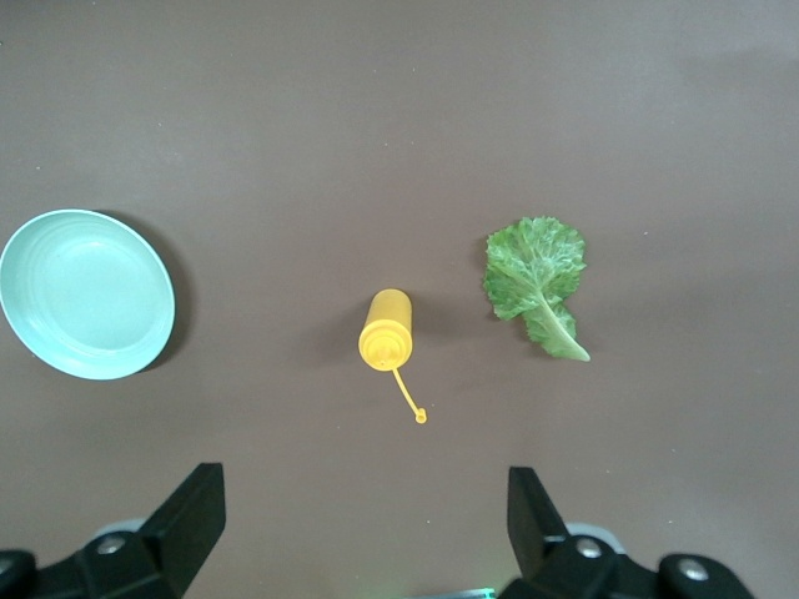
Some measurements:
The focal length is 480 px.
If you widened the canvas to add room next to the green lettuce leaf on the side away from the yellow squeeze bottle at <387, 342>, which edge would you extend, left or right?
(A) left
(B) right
(B) right
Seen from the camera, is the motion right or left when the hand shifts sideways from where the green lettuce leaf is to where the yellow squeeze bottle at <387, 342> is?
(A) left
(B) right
(A) left
